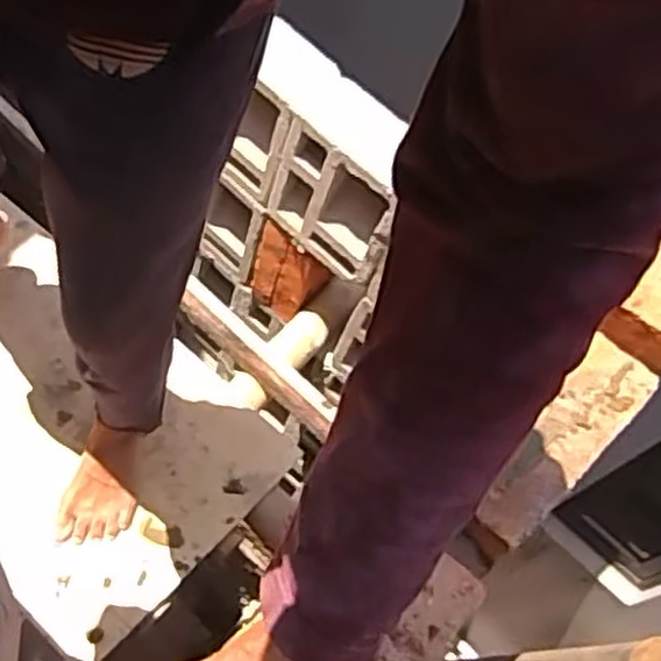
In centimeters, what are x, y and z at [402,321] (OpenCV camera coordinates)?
(3.2, -0.1, 41.1)

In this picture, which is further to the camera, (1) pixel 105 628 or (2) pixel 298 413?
(2) pixel 298 413

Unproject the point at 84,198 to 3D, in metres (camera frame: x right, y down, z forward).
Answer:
(-0.181, -0.096, 0.596)

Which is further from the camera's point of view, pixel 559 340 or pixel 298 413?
pixel 298 413

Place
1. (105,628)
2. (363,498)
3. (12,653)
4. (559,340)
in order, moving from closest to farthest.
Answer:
(559,340) < (363,498) < (12,653) < (105,628)

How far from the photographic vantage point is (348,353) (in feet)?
4.457

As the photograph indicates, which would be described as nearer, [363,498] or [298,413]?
[363,498]

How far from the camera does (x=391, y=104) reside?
3.963ft

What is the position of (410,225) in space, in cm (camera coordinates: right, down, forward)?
(3.4, -4.6, 41.2)

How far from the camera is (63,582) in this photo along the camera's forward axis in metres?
0.986

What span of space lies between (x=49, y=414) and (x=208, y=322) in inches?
12.05

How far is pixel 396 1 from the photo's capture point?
1.165 metres

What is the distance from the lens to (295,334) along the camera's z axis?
136.8 cm

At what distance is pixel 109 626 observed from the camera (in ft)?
3.149

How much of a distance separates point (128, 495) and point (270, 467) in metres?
0.211

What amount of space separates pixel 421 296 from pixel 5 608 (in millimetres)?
407

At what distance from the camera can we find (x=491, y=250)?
34.5cm

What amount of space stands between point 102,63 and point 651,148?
0.326 metres

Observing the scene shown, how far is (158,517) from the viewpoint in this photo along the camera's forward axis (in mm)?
1069

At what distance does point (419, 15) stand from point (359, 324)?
1.330 ft

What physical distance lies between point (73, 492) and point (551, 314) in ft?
2.751

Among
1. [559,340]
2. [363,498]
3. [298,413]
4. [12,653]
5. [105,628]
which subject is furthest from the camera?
[298,413]

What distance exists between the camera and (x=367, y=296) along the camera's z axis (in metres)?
1.263
